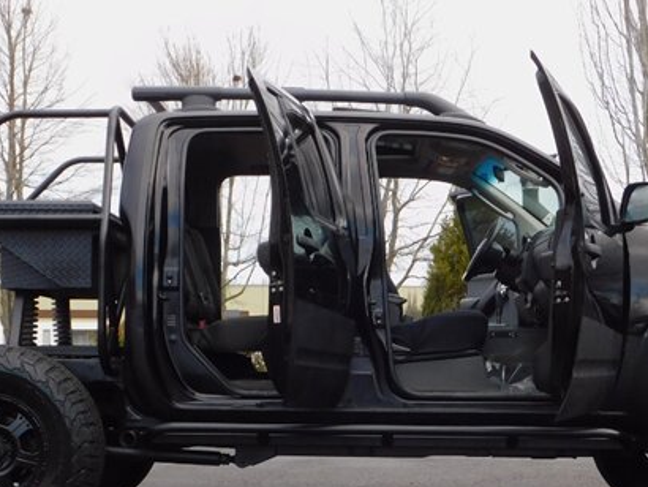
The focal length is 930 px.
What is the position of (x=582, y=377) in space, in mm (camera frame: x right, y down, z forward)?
(1023, 528, 3644)

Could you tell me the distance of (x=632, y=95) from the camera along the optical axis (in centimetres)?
1337

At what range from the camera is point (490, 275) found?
4.77 m

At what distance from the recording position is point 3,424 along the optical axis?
3850mm

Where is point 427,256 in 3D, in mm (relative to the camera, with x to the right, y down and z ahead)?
(1957, 262, 17627)

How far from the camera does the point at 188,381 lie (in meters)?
3.98

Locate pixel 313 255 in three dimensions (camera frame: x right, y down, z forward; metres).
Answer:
(-0.04, 0.05, 3.61)

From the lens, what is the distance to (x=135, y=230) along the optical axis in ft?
12.9

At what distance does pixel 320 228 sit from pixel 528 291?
1111 mm

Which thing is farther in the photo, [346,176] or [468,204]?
[468,204]

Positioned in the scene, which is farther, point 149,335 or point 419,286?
point 419,286

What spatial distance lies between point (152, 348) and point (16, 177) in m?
19.0

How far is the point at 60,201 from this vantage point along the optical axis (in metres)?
4.15

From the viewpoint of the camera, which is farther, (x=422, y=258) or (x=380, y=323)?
(x=422, y=258)

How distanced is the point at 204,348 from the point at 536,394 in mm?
1491

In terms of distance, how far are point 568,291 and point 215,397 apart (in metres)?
1.53

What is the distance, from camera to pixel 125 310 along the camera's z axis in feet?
12.8

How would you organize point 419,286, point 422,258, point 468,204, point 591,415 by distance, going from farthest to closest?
point 422,258 → point 419,286 → point 468,204 → point 591,415

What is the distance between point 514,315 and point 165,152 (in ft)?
5.71

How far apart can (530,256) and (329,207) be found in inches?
40.1

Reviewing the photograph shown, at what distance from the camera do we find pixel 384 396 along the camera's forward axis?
3844 mm

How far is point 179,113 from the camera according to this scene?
4196 mm

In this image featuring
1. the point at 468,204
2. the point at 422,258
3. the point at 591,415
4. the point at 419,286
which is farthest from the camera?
the point at 422,258
